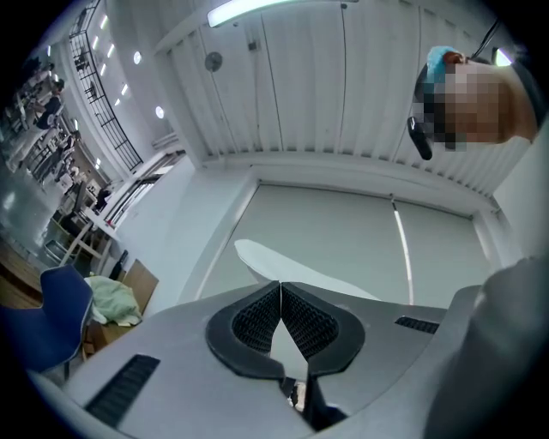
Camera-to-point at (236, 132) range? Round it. Approximately 1.52 m
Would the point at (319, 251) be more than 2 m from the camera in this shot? No
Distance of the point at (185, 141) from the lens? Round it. Approximately 1.51 m
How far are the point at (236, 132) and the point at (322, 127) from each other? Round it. Approximately 1.11 m
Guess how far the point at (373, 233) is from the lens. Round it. Approximately 1.03 m
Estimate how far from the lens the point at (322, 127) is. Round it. Approximately 1.22 m
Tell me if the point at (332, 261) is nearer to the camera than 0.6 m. No
